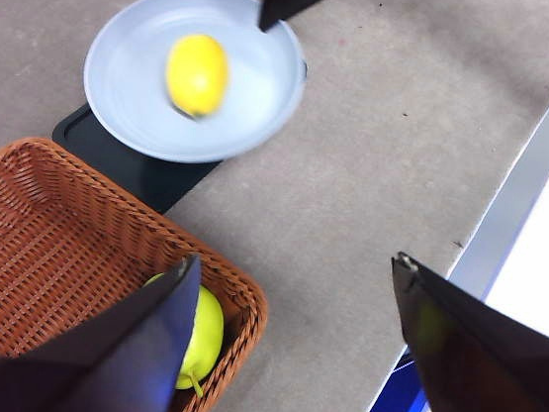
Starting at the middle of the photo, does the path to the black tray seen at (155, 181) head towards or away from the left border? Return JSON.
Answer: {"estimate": "towards"}
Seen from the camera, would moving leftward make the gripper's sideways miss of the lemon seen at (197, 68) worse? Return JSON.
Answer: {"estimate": "no"}
